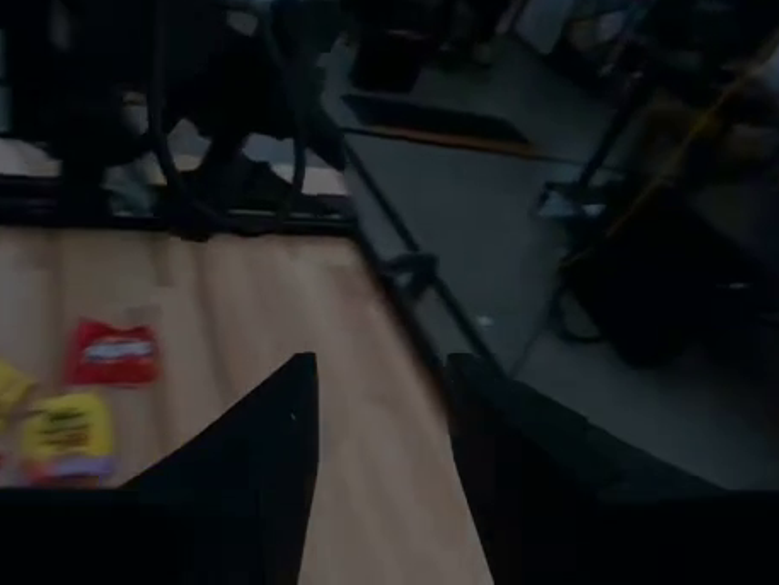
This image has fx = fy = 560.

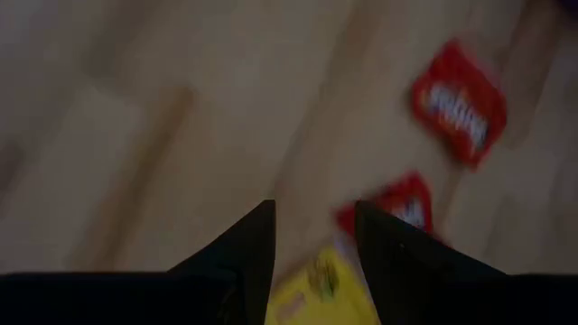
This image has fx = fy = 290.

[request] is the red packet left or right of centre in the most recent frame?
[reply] right
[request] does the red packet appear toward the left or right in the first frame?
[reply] left
